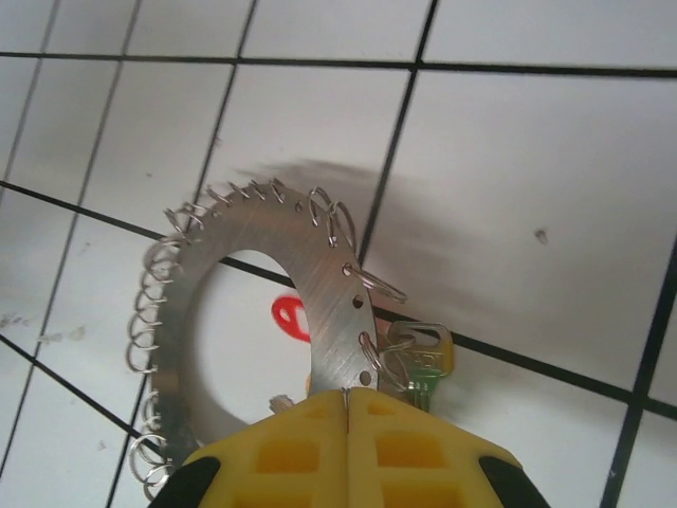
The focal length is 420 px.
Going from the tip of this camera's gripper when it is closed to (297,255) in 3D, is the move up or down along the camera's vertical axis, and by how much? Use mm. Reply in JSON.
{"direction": "up", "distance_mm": 35}

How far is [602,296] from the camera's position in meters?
0.13

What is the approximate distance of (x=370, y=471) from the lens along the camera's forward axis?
0.197ft

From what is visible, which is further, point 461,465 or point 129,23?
point 129,23

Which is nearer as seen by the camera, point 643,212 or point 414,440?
point 414,440

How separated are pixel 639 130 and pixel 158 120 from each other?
230 mm

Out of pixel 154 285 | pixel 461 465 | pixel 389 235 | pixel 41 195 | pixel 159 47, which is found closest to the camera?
pixel 461 465

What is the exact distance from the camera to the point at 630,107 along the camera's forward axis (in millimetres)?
133

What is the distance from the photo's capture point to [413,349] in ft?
0.46

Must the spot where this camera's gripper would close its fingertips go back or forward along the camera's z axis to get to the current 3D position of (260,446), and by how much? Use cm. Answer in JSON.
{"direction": "back", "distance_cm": 2.4}

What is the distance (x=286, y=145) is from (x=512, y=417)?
0.14 m

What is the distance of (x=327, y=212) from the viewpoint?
0.479 feet

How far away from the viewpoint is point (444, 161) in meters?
0.16

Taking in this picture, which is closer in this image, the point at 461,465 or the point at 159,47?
the point at 461,465

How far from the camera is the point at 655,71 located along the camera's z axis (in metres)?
0.13

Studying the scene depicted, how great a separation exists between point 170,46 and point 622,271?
254 millimetres

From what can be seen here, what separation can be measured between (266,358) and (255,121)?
0.373 ft

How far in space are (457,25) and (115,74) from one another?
0.709 feet

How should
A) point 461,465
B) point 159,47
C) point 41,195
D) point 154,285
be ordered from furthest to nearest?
1. point 41,195
2. point 159,47
3. point 154,285
4. point 461,465

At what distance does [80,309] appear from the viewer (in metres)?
0.25

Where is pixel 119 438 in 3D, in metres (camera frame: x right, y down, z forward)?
(-0.116, 0.095, 0.219)

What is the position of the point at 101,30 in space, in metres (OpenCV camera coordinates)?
(-0.160, -0.154, 0.279)

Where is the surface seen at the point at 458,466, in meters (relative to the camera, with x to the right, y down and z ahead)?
(0.018, 0.030, 0.060)

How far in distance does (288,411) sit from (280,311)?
93mm

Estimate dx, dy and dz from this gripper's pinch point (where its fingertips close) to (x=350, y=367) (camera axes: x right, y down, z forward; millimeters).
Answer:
(2, 0, 38)

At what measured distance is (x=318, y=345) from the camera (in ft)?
0.46

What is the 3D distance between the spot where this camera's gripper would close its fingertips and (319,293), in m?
0.05
